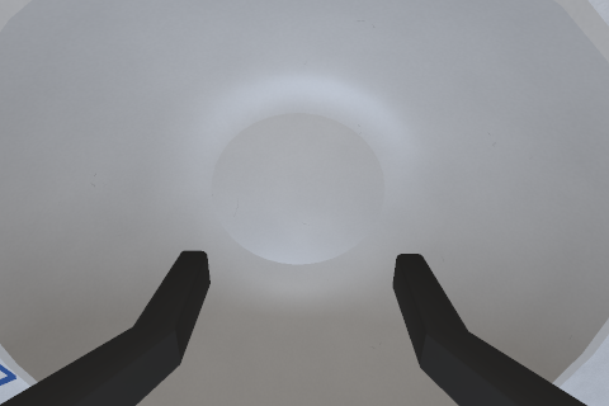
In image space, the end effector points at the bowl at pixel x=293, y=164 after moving up.
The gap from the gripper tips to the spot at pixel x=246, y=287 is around 0.037 meters.
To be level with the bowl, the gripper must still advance 0.020 meters.
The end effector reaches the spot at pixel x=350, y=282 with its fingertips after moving 0.020 meters right, 0.022 meters down and 0.019 meters forward.
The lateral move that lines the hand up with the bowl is 0.003 meters left.
